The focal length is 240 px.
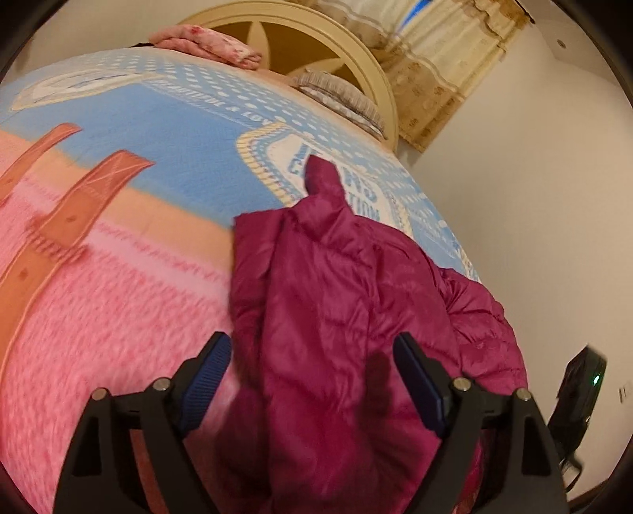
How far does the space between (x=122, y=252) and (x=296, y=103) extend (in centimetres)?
81.8

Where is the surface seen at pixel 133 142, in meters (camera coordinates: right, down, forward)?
(-0.184, -0.132, 0.176)

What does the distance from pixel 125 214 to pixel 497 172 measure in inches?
81.23

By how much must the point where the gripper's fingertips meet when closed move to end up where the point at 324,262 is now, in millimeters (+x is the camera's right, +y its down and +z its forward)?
(10, -39, 19)

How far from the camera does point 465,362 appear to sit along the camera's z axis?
202mm

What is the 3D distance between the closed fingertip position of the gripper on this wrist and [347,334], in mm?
24

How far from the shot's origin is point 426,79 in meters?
1.109

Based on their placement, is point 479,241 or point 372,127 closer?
point 372,127

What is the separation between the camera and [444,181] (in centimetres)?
168.3

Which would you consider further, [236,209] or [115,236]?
[236,209]

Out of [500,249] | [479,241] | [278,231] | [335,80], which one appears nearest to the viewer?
[278,231]

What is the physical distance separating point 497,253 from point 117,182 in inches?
69.19

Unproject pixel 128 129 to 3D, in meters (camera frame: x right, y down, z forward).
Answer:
(-0.207, -0.160, 0.183)

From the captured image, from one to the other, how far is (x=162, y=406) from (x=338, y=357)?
93 millimetres

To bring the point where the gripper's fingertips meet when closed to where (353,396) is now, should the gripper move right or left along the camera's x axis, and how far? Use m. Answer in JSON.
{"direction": "right", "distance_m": 0.025}

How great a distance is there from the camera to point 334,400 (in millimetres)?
110

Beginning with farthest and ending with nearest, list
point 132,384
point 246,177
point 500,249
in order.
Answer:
point 500,249
point 246,177
point 132,384

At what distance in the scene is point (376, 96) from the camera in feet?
4.054

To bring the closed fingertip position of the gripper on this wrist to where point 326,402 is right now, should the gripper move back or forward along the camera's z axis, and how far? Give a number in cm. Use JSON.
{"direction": "back", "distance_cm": 2.4}

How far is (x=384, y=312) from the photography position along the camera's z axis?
15.9 centimetres

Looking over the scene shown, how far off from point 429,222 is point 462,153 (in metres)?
1.515

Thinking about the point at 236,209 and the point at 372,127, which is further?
the point at 372,127

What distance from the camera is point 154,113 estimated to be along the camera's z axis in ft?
0.744

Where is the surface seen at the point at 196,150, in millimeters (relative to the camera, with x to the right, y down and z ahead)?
(-126, -133, 226)

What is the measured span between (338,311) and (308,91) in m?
1.276

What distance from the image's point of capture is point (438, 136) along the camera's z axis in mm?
1433

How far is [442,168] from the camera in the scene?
1611 millimetres
